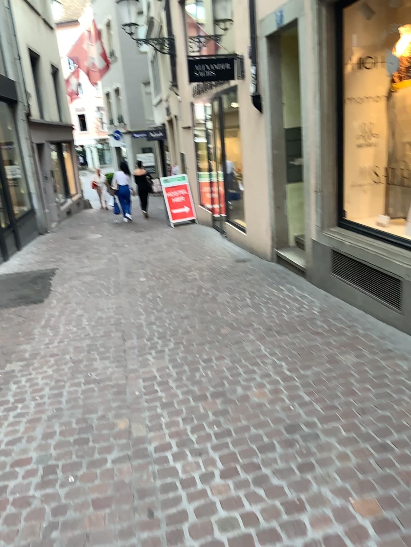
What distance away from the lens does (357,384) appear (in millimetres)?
2826

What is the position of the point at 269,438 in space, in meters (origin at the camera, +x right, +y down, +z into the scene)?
(0.35, 0.91, 2.44)

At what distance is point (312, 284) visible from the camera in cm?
477

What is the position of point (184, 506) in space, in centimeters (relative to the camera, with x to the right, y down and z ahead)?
(-9, 105, 201)

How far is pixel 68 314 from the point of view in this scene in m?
4.55

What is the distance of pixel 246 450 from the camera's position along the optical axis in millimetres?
2348

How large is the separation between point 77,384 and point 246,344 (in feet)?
4.34

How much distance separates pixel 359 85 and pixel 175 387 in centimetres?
326

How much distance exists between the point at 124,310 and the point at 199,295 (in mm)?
793

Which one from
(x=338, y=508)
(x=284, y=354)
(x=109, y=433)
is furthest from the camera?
(x=284, y=354)

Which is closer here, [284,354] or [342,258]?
[284,354]

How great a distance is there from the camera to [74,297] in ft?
16.2

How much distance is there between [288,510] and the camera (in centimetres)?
192

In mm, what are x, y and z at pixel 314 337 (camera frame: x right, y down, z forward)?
(873, 557, 3623)

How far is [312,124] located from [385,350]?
224 centimetres

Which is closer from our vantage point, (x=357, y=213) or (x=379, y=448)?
(x=379, y=448)

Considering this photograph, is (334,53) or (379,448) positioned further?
(334,53)

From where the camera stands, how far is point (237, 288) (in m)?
4.85

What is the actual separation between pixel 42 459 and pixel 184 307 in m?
2.29

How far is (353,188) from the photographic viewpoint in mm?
4617

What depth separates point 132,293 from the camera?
4.98 metres

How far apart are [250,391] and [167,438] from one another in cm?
66

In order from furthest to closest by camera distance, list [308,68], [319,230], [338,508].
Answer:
[319,230]
[308,68]
[338,508]
